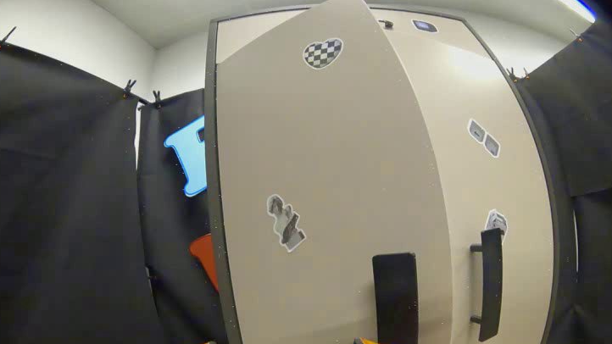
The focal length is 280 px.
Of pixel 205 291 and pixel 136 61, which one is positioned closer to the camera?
pixel 205 291

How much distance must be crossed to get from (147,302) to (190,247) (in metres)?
0.287

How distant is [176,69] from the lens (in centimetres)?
151.1

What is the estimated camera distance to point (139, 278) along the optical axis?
29.92 inches

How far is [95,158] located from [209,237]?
20.46 inches

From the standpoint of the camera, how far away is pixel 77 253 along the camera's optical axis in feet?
1.771

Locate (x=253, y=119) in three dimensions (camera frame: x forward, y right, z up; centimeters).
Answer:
(32.6, -6.2, 7.4)

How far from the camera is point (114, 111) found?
0.801 m

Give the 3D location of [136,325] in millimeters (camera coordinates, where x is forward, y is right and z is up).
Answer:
(647, -578, -553)

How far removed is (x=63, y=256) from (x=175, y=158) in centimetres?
59.4

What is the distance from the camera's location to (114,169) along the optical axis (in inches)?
30.63

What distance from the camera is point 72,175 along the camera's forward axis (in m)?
0.586

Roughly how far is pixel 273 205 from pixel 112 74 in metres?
1.527

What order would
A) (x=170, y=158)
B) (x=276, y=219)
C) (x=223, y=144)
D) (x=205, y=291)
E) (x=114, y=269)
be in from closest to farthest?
(x=276, y=219)
(x=223, y=144)
(x=114, y=269)
(x=205, y=291)
(x=170, y=158)

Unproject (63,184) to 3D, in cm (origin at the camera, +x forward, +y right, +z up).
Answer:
(54.9, -67.6, 1.1)

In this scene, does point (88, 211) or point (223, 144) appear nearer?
point (223, 144)

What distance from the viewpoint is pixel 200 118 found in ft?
3.349

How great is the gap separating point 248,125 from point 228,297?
24.1 centimetres

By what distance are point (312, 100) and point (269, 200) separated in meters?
0.132

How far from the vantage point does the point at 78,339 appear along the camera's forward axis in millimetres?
404

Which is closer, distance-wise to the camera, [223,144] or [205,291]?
[223,144]

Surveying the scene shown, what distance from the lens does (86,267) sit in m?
0.555

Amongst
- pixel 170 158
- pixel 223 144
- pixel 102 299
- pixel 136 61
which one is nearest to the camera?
pixel 223 144
